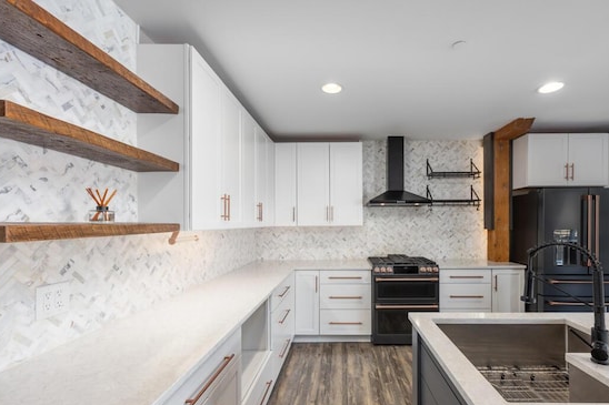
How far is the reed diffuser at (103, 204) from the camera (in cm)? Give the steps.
Edge pixels: (106, 187), (106, 221)
Actual size: about 14.5 cm
Size in the image = 221 - 187 = 34 px
Focal length: about 340 px
Depth = focal length * actual size / size in the image = 340 * 14.5 / 34 = 145.0 cm
